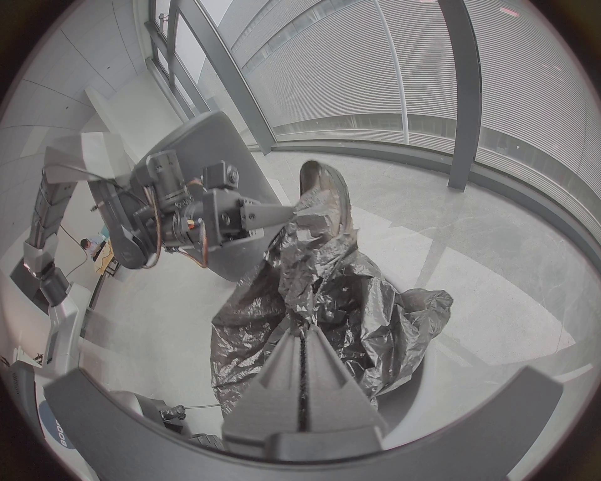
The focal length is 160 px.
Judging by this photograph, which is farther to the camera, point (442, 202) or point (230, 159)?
point (442, 202)

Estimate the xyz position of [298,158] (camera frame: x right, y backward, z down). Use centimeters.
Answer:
(-1.1, -103.8, -56.4)

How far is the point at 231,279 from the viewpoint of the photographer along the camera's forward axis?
49.2cm

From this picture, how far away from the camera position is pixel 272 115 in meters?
1.101

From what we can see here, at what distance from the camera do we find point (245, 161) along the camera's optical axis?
352 mm

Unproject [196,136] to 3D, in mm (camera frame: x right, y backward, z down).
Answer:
(-189, -230, -191)

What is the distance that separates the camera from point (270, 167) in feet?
3.768

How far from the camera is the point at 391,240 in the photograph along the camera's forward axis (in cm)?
42.3

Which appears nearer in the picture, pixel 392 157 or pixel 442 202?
pixel 442 202

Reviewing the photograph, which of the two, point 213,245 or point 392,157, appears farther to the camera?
point 392,157

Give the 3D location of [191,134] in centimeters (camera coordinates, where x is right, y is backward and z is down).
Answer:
(-19.4, -22.1, -18.9)

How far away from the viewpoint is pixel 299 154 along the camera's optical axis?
1.085 meters

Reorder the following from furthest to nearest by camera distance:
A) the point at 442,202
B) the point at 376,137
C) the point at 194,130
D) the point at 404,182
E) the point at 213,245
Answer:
the point at 376,137 > the point at 404,182 > the point at 442,202 > the point at 194,130 > the point at 213,245

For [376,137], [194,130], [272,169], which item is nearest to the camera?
[194,130]

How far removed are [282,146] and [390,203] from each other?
108.2cm

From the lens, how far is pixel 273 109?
3.395ft

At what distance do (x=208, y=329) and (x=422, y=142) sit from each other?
112.2 cm

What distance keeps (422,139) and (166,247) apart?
2.916 ft

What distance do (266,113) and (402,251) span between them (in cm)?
143.7

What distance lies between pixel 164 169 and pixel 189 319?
629mm

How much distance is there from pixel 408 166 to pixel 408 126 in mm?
176

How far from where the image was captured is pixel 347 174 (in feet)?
2.332

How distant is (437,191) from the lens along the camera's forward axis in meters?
0.446
